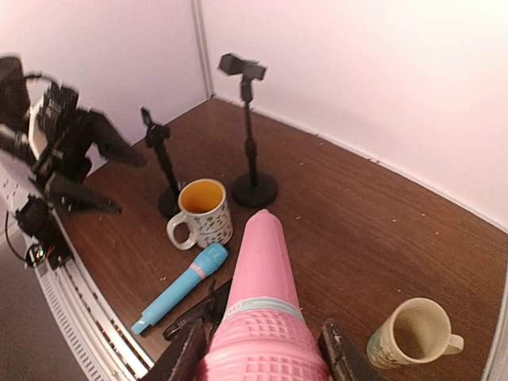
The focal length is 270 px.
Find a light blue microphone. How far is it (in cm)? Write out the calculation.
Pixel: (178, 288)
Endpoints: (172, 282), (186, 296)
Size in the image = sqrt((186 - 172)^2 + (296 - 282)^2) = 20 px
True size: about 3.5 cm
Depth = focal length * true size / size in the image = 270 * 3.5 / 20 = 47.2 cm
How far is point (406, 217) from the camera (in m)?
0.564
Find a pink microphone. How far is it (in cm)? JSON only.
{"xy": [266, 263], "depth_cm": 13.4}
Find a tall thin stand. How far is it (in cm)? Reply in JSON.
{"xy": [250, 135], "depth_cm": 52.5}
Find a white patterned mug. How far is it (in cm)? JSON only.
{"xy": [202, 215], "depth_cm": 45.2}
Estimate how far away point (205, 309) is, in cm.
41.9
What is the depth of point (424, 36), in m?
0.445
